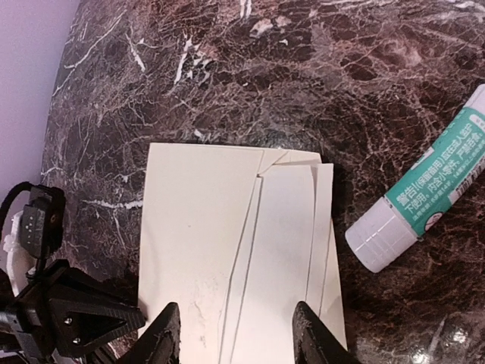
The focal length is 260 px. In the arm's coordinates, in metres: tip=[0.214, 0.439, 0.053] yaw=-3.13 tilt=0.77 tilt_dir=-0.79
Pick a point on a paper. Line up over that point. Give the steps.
Paper: at (227, 250)
Spot straight below the gripper: (282, 286)
Offset right in the image ≈ -0.035 m
Offset up in the image ≈ 0.016 m
Image right, in the arm's axes = (cos(yaw), sin(yaw)) = (cos(-3.13), sin(-3.13)) = (-1.000, -0.012)
Image up, in the arm's axes = (-sin(yaw), cos(yaw)) = (0.012, -1.000)
Move = offset right * image right + offset up * image up = -0.035 * (-1.000, -0.012) + 0.016 * (0.012, -1.000) = (0.035, -0.016) m
Goal = tip + move = (0.214, 0.439) + (0.035, -0.016) = (0.249, 0.423) m
Length of the move = sqrt(0.035^2 + (-0.016)^2) = 0.038 m
Lined up already (within 0.02 m)? 0.038 >= 0.02, so no
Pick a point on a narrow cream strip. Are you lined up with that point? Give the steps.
Narrow cream strip: at (324, 220)
Spot straight below the gripper: (282, 286)
Offset right in the image ≈ 0.022 m
Offset up in the image ≈ 0.036 m
Image right, in the arm's axes = (cos(yaw), sin(yaw)) = (cos(-3.13), sin(-3.13)) = (-1.000, -0.012)
Image up, in the arm's axes = (-sin(yaw), cos(yaw)) = (0.012, -1.000)
Move = offset right * image right + offset up * image up = 0.022 * (-1.000, -0.012) + 0.036 * (0.012, -1.000) = (-0.022, -0.036) m
Goal = tip + move = (0.214, 0.439) + (-0.022, -0.036) = (0.192, 0.403) m
Length of the move = sqrt((-0.022)^2 + (-0.036)^2) = 0.042 m
Lined up (within 0.02 m)? 0.042 >= 0.02, so no
